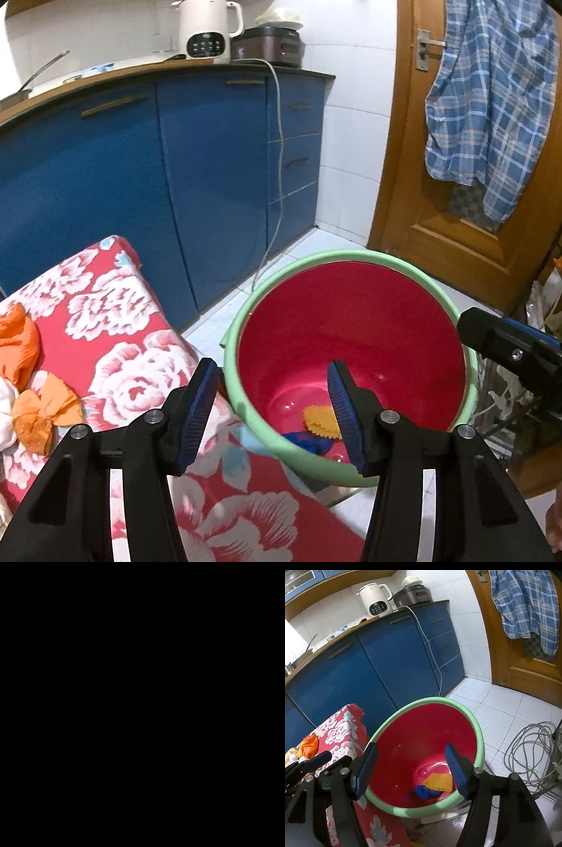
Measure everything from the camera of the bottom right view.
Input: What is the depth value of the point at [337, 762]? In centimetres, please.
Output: 12.7 centimetres
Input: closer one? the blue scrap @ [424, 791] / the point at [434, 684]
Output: The blue scrap @ [424, 791]
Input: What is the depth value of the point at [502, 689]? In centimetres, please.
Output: 98.0 centimetres
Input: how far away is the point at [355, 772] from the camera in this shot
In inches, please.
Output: 2.7 inches
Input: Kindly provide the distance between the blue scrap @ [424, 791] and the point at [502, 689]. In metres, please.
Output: 1.028 metres
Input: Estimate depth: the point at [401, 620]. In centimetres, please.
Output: 65.4 centimetres
